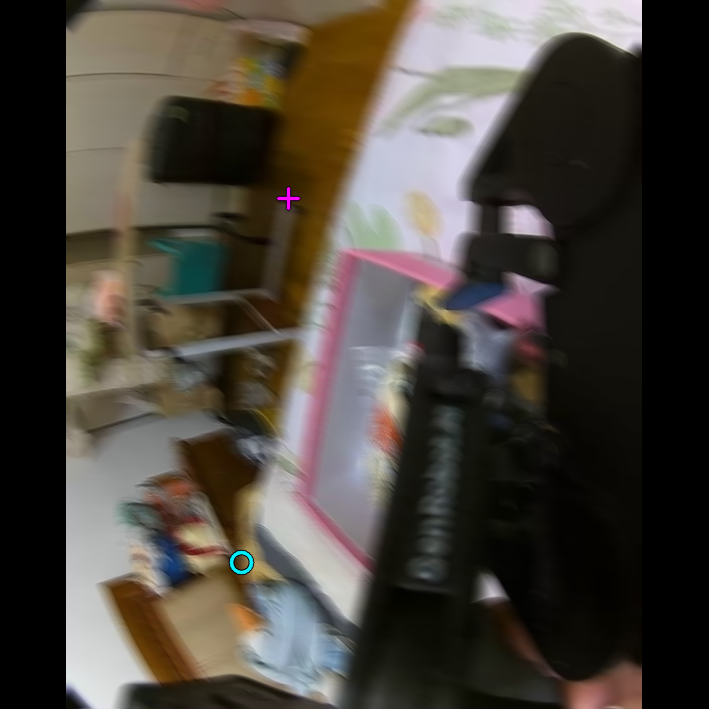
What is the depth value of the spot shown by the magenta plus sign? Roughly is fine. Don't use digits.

one thousand one hundred sixty-five millimetres

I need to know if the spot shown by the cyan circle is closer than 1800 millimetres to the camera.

yes

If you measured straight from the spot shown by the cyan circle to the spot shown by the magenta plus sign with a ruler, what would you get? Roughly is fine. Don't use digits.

one thousand three hundred ninety-four millimetres

